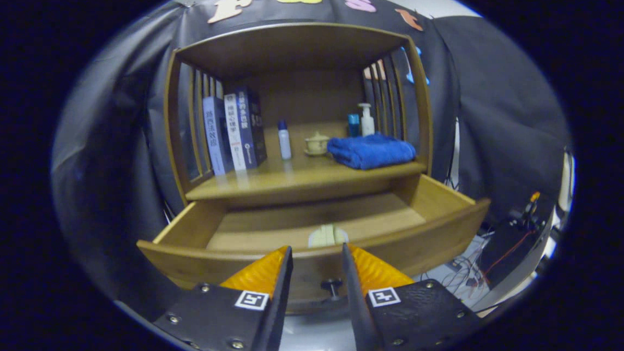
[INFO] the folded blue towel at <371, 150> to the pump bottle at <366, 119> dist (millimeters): 260
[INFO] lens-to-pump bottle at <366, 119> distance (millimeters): 552
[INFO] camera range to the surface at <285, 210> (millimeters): 453
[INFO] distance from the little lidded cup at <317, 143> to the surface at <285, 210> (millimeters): 242
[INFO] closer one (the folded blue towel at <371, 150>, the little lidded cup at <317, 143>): folded blue towel
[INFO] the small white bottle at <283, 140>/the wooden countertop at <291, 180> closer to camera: wooden countertop
